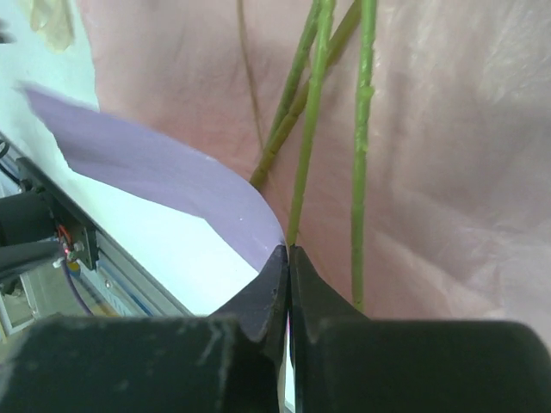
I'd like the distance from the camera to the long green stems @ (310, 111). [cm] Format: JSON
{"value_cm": 16.9}

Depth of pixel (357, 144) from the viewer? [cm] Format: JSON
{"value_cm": 15.4}

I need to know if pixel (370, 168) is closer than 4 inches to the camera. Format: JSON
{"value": false}

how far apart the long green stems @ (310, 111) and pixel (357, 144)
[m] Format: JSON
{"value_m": 0.030}

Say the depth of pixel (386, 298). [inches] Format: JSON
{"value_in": 6.9}

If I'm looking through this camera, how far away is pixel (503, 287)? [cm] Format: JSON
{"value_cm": 13.7}

